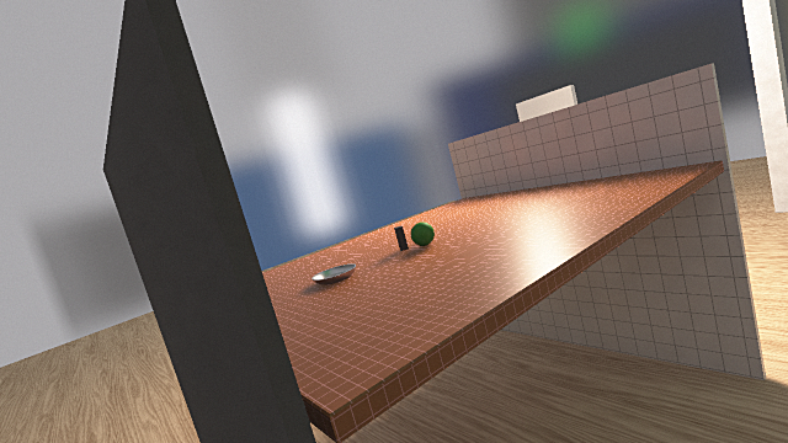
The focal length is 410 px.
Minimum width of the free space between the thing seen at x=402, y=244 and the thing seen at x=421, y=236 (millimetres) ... 14 mm
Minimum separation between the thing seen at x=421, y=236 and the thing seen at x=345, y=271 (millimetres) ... 153 mm
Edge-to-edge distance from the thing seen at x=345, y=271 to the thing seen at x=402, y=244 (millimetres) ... 135 mm
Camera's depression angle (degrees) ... 7°
